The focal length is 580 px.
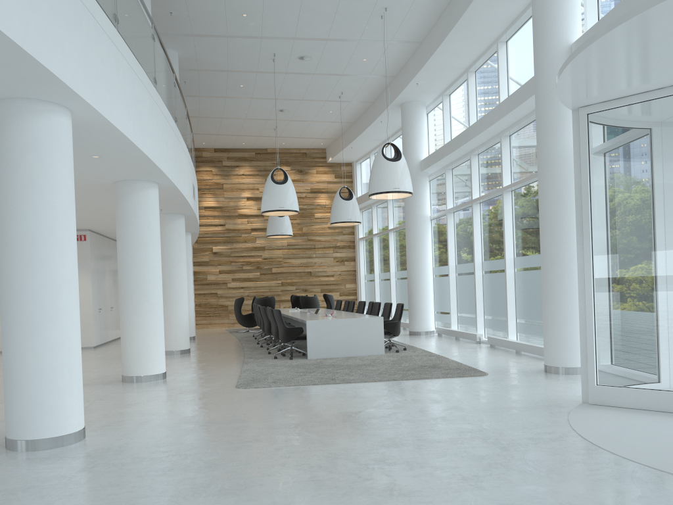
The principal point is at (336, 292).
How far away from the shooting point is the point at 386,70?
14546 millimetres

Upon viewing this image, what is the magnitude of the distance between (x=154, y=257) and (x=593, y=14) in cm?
741

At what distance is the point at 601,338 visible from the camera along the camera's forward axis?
6.08 m

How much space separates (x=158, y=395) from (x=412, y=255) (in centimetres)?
911

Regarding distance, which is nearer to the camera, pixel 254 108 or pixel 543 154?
pixel 543 154

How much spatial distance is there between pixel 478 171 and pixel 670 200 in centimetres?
775

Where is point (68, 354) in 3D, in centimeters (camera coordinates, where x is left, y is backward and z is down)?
(244, -530, 56)

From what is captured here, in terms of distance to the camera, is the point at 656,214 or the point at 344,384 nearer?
the point at 656,214

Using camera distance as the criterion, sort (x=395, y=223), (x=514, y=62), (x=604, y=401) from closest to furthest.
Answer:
(x=604, y=401)
(x=514, y=62)
(x=395, y=223)

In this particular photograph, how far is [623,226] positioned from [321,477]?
4012 millimetres

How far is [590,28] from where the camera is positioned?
758 cm

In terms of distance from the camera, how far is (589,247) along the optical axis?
609 cm

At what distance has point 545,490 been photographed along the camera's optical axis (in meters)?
3.69

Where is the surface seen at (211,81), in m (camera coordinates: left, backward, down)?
(3.17, -14.85, -5.37)

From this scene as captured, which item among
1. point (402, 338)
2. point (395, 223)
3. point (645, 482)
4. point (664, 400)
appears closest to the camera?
point (645, 482)

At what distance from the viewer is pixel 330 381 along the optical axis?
323 inches

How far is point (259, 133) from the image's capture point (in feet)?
65.4

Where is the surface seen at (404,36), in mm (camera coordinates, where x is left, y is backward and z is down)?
(-1469, -12587, -5535)

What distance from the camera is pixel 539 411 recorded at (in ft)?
19.5

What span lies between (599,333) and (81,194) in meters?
8.43

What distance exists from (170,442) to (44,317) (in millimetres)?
1568

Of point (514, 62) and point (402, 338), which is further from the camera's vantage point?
point (402, 338)

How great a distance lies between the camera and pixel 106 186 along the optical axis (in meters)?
9.35
